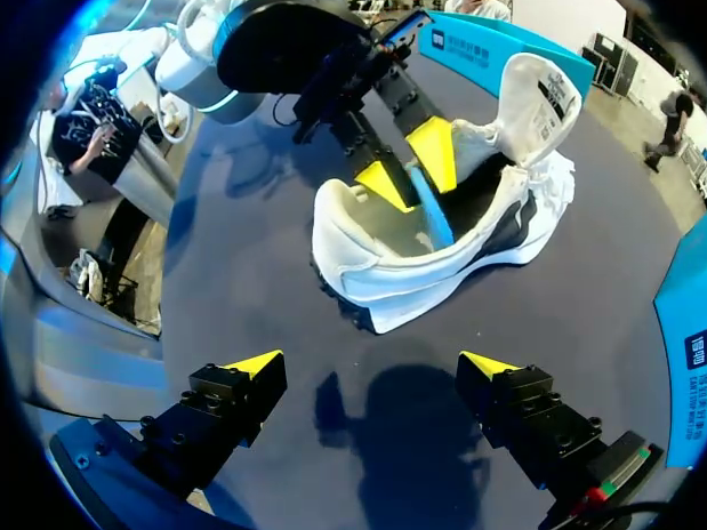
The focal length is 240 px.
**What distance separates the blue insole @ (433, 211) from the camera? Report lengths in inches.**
4.9 inches

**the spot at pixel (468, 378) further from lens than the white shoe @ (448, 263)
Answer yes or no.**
No

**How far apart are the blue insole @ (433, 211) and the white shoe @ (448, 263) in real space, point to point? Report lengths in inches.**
1.2 inches

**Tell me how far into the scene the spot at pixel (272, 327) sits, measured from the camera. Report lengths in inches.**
8.6 inches

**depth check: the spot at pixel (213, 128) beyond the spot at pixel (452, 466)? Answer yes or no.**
Yes

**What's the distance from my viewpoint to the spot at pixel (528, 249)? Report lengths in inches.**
7.0 inches

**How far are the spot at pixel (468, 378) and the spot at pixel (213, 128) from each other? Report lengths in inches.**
26.3 inches

